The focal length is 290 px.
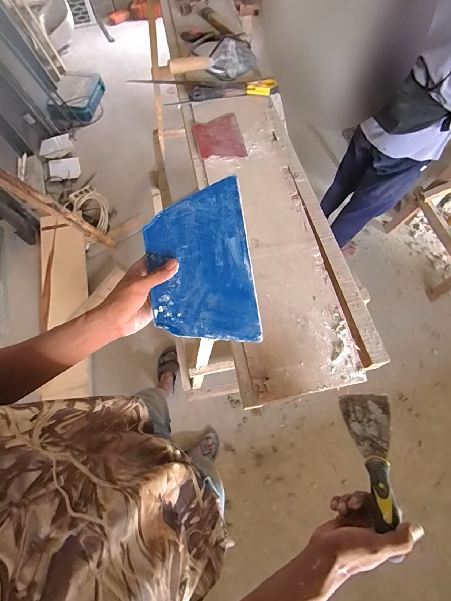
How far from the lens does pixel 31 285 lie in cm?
176.2

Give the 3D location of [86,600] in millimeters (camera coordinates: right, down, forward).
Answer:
(-94, 203, 195)

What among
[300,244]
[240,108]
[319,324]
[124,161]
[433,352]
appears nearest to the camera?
[319,324]

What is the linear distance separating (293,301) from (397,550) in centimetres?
38.0

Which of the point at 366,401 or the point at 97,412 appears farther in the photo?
the point at 366,401

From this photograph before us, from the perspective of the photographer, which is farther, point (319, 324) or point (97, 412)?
point (319, 324)

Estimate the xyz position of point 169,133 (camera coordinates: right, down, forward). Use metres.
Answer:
(-0.395, -1.170, 2.022)

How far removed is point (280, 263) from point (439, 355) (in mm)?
1489

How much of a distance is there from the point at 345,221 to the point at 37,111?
7.607ft

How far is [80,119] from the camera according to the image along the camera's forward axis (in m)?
2.273

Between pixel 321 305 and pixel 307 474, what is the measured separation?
110.1 cm

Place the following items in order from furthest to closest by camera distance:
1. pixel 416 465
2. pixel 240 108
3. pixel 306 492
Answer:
pixel 416 465, pixel 306 492, pixel 240 108

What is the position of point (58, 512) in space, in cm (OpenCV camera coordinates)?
(-14.3, 18.2, 24.8)

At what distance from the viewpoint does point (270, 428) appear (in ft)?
4.513

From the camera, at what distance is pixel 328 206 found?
5.490ft

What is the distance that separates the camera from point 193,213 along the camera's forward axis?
1.307ft

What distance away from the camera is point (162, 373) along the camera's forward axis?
1424 millimetres

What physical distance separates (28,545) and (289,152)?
85.6 centimetres

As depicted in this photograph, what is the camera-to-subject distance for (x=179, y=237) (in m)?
0.405

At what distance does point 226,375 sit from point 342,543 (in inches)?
38.18

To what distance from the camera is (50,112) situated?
7.348ft

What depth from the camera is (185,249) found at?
0.400 metres

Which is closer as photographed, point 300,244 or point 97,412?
point 97,412
